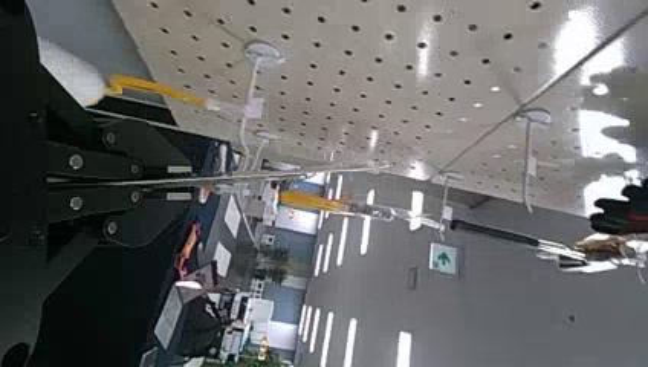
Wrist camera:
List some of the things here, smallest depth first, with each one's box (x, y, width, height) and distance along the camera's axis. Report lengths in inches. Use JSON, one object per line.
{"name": "white paint roller", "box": [38, 37, 67, 70], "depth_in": 11.3}
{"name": "white paper", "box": [245, 98, 19, 21], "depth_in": 11.5}
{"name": "white pegboard hook", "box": [238, 41, 48, 130], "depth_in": 12.6}
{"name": "white pegboard", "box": [115, 0, 533, 214], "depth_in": 12.9}
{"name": "white pegboard hook", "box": [517, 109, 35, 104], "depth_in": 13.3}
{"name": "white paper", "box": [527, 156, 11, 21], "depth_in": 13.3}
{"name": "white pegboard hook", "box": [249, 130, 31, 41], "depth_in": 19.0}
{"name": "green plant", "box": [267, 266, 20, 18], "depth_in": 339.0}
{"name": "green plant", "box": [260, 246, 30, 17], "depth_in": 342.6}

